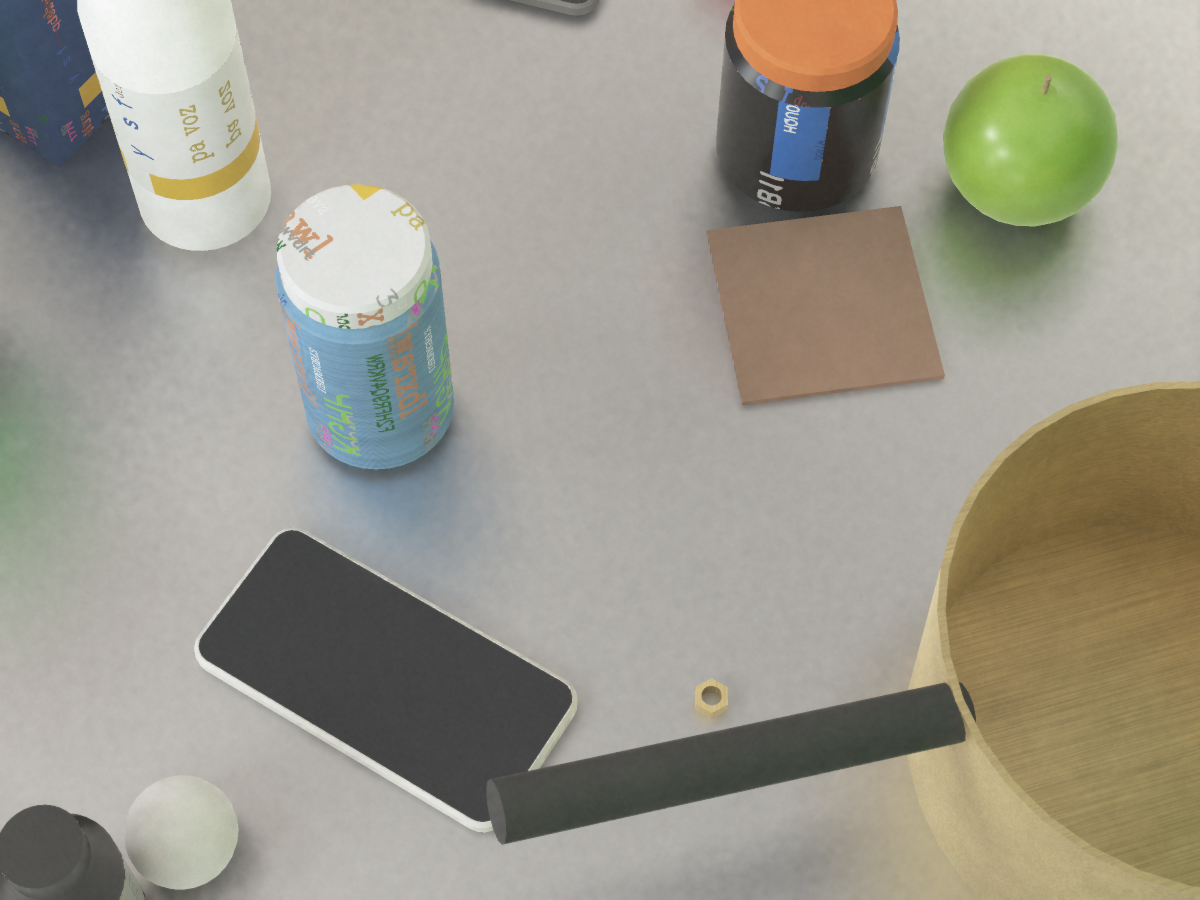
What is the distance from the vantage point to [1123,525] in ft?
3.075

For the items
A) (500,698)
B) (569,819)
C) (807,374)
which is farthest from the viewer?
(807,374)

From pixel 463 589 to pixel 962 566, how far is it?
0.204 metres

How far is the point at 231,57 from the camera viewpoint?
0.914 meters

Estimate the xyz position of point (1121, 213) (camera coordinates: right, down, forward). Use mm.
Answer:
(236, -107, 1016)

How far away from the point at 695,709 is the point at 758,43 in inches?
10.84

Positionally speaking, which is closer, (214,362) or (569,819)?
(569,819)

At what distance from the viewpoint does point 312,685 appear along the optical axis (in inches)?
35.34

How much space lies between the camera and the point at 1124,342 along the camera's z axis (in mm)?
984

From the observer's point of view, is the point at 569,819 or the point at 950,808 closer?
the point at 569,819

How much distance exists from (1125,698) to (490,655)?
0.838ft

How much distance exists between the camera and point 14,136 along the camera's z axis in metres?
1.028

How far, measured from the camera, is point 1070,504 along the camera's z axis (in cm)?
91.3

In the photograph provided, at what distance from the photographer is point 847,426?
0.963 metres

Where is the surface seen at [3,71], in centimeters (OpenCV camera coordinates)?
(-25.9, -16.4, 97.6)

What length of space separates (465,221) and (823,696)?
0.898ft

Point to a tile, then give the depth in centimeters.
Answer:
(823, 305), 98.8 centimeters

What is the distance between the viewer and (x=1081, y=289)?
0.996 m
